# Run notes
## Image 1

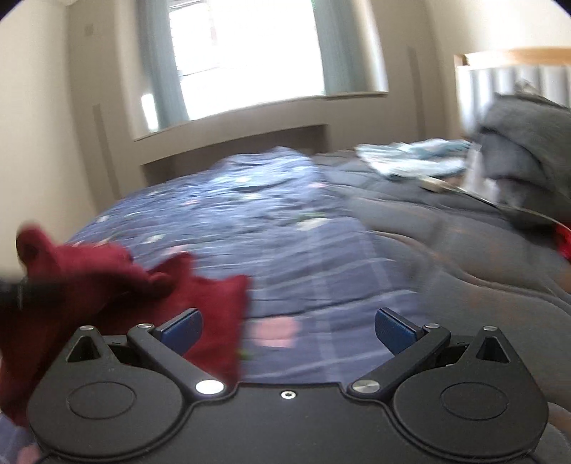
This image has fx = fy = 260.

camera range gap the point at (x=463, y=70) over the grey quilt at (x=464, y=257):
70.9 cm
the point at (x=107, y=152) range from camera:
159.5 cm
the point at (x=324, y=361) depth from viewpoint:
19.2 cm
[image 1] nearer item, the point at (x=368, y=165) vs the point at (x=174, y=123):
the point at (x=368, y=165)
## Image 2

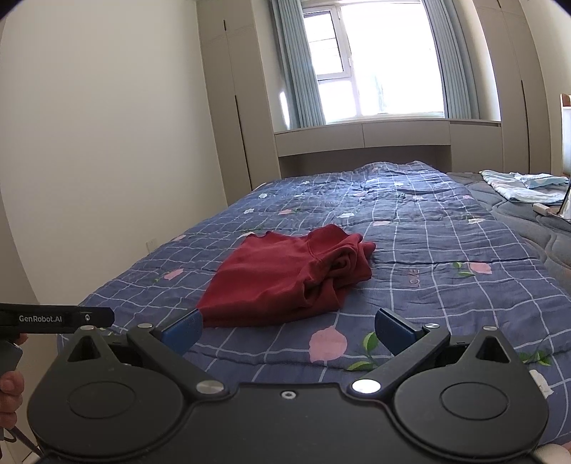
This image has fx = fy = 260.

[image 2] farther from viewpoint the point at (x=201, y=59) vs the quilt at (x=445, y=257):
the point at (x=201, y=59)
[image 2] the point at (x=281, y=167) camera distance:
213.8 cm
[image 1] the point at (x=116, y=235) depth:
65.6 cm
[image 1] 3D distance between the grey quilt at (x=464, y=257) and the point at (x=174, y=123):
227.6 cm
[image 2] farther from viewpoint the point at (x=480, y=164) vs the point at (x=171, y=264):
the point at (x=480, y=164)
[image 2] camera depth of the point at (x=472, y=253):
40.8 cm
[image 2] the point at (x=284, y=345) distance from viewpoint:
28.8 cm
